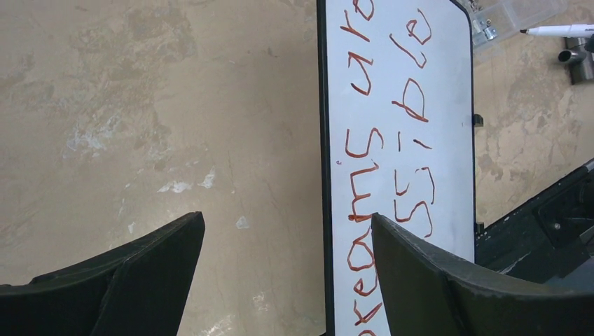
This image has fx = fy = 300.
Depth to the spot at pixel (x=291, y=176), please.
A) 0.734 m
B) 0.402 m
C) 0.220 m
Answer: B) 0.402 m
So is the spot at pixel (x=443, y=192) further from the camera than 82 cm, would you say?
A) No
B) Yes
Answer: A) No
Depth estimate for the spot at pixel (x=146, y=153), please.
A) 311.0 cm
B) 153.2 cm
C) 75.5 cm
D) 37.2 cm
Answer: D) 37.2 cm
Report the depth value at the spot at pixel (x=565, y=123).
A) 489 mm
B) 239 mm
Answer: A) 489 mm
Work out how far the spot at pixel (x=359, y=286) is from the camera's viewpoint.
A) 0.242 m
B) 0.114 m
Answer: A) 0.242 m
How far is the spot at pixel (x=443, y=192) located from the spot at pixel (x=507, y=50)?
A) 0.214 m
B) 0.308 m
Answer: B) 0.308 m
